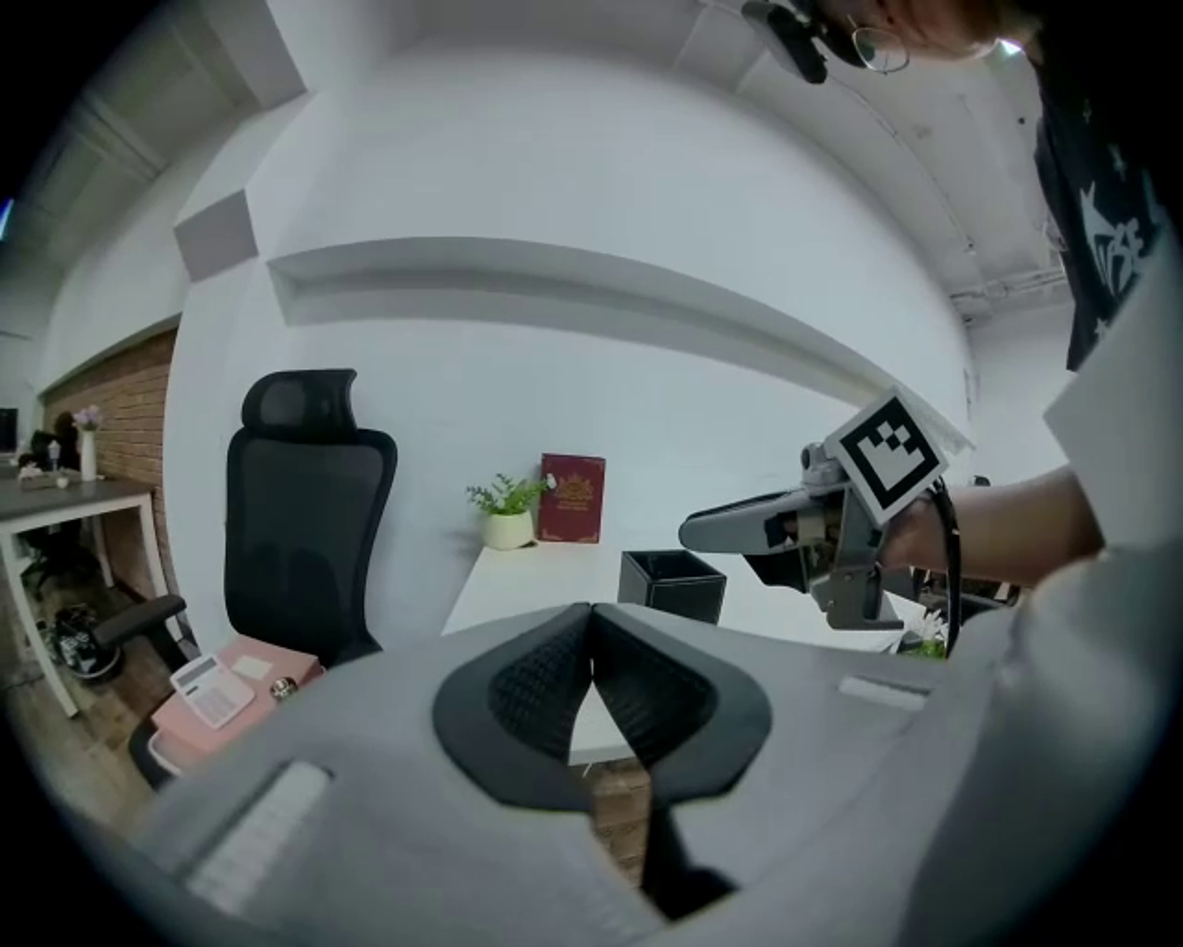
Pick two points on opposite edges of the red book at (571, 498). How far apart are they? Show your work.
True size ≈ 14.7 cm
Endpoints: (542, 497), (601, 500)
Apparent size = √((601 - 542)² + (500 - 497)²) = 59 px
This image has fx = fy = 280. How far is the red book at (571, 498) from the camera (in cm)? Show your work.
Depth = focal length · true size / apparent size = 280 · 14.7 / 59 = 69.8 cm
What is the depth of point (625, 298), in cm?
74.8
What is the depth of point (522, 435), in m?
0.71
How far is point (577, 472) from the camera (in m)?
0.69
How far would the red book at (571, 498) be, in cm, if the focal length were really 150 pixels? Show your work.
Depth = focal length · true size / apparent size = 150 · 14.7 / 59 = 37.4 cm
